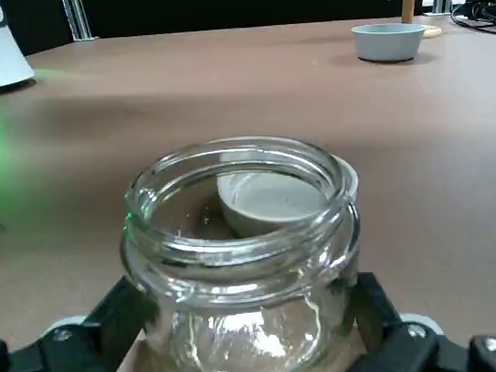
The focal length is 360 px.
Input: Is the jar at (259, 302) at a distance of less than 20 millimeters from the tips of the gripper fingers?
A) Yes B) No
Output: B) No
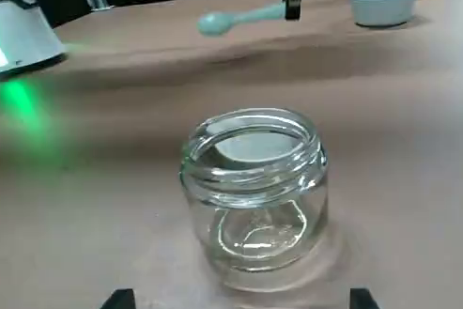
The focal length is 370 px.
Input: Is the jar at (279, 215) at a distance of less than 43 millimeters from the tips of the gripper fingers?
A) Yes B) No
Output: B) No
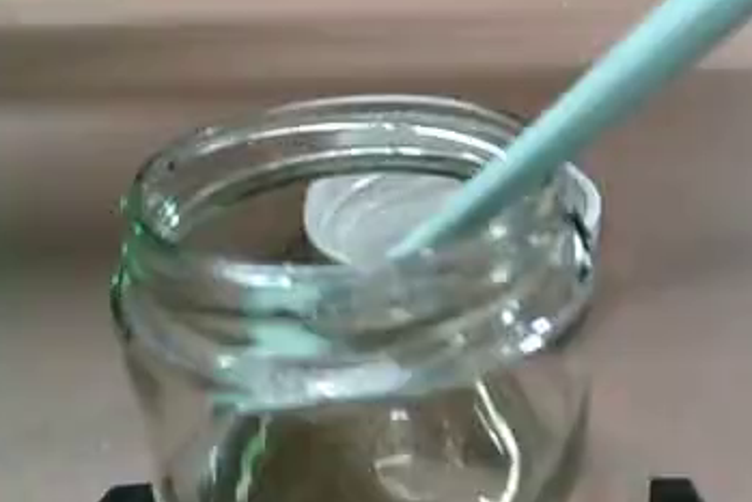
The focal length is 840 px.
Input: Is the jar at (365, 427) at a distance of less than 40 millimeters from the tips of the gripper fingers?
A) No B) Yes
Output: B) Yes
